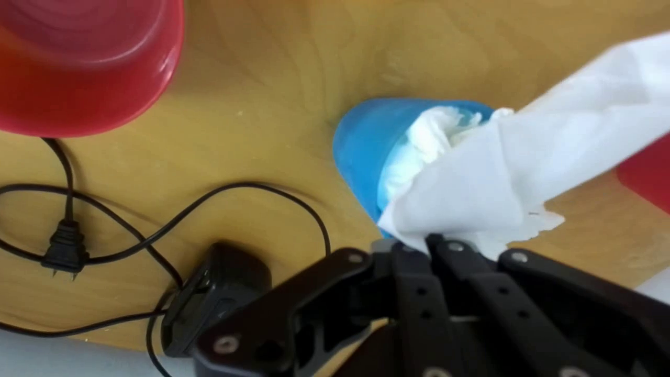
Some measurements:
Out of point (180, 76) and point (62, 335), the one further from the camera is point (62, 335).
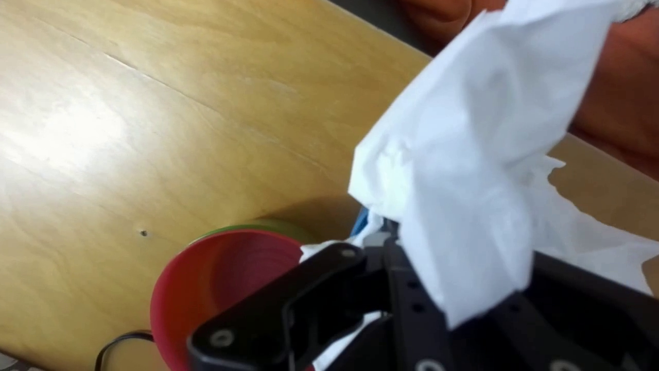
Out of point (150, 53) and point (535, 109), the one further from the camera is point (150, 53).
